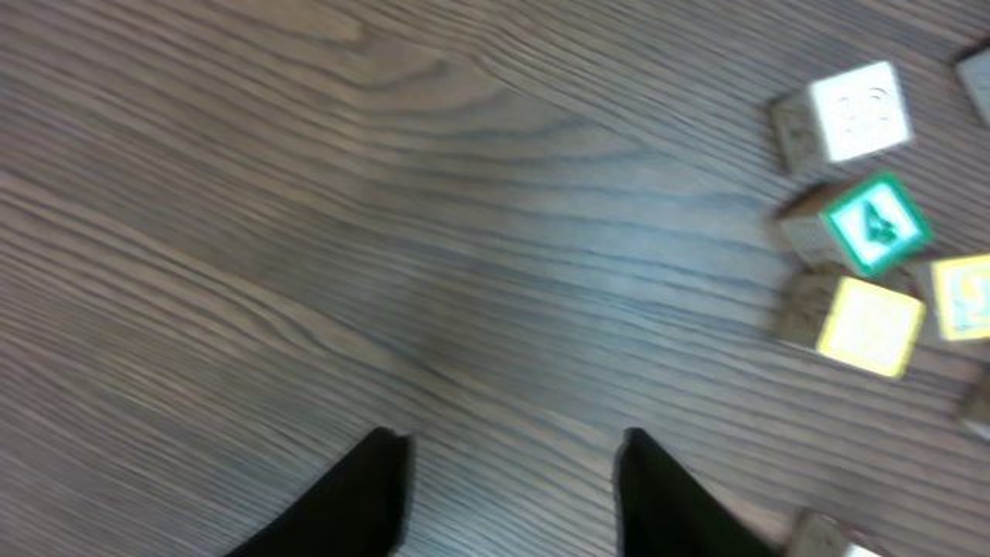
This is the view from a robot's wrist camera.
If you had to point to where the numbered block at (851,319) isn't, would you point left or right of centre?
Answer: left
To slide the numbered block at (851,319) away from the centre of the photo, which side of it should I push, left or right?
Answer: left
